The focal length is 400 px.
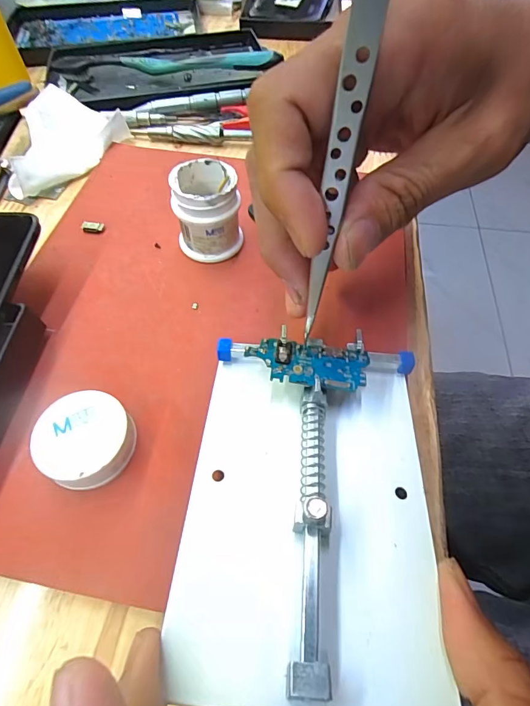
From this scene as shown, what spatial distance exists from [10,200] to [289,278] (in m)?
0.207

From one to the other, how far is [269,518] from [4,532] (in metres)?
0.093

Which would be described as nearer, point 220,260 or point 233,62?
point 220,260

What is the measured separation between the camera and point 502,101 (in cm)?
12.4

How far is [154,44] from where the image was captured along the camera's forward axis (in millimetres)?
339

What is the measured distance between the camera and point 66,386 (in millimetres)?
172

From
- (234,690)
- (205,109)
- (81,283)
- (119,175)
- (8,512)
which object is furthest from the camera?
(205,109)

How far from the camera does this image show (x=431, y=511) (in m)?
0.156

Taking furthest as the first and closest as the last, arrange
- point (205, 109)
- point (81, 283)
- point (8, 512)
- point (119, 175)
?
point (205, 109)
point (119, 175)
point (81, 283)
point (8, 512)

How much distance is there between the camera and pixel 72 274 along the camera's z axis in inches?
8.17

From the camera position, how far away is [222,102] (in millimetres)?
295

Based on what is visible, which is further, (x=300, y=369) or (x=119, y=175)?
(x=119, y=175)

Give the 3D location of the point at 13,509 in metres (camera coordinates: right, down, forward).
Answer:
(-0.091, 0.056, 0.146)

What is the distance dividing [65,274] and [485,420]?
299 mm

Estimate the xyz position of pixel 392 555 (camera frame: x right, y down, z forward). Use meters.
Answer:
(0.040, 0.063, 0.129)

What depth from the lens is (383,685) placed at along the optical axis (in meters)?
0.109

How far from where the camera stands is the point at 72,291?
202mm

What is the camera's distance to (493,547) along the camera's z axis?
30.7 centimetres

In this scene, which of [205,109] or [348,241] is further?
[205,109]

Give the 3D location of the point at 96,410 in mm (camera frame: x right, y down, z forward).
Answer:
(-65, 22, 154)

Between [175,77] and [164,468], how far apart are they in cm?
31.4

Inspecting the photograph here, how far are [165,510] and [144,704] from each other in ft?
0.184

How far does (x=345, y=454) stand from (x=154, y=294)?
0.120 meters
